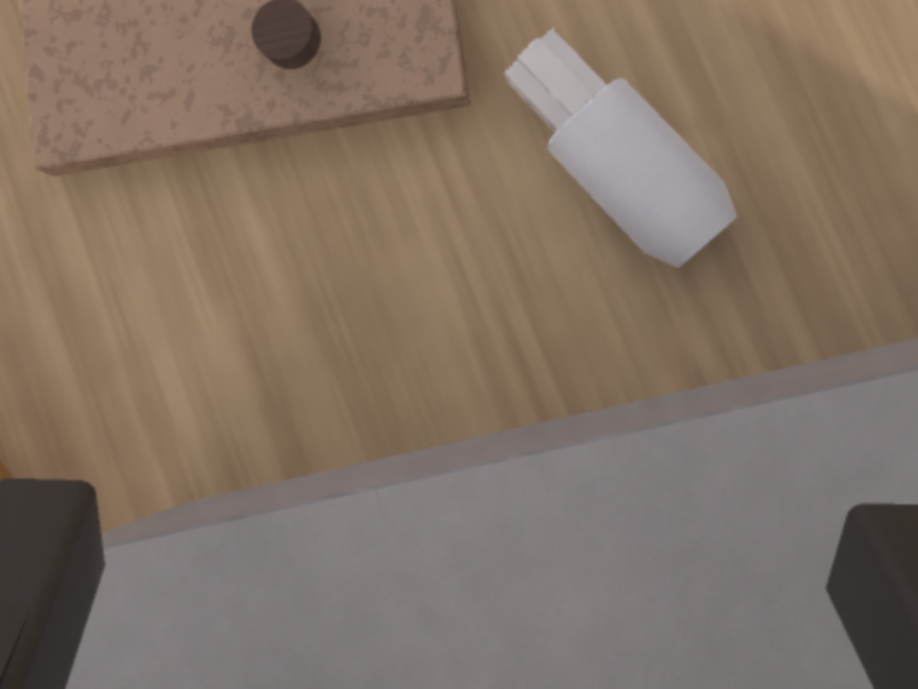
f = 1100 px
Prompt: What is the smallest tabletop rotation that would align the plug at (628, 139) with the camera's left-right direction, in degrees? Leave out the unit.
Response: 49

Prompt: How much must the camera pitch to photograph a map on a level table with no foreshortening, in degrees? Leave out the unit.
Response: 6

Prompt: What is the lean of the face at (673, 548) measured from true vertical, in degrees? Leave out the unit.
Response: 90

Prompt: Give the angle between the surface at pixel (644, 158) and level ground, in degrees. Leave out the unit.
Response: 0

